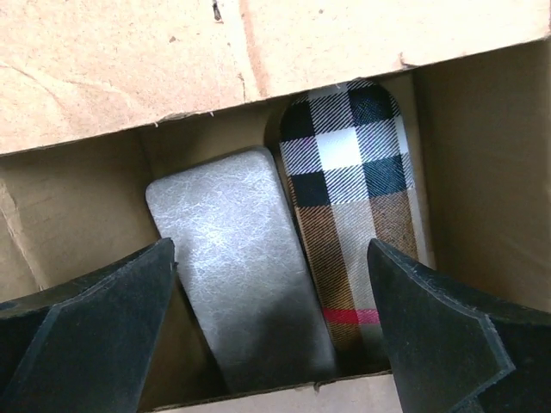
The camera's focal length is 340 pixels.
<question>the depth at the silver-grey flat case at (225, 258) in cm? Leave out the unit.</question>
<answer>18</answer>
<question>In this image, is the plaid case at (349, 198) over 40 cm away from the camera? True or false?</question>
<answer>false</answer>
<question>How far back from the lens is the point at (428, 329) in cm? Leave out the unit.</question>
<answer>8</answer>
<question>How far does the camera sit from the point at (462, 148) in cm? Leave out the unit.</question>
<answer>16</answer>
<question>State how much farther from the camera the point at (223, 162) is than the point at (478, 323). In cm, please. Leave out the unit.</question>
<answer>10</answer>
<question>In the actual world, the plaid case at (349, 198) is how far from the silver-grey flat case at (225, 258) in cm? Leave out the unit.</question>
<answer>7</answer>
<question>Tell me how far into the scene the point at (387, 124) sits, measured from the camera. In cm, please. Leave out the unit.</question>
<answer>17</answer>
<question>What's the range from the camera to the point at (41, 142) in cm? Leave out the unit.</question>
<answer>10</answer>
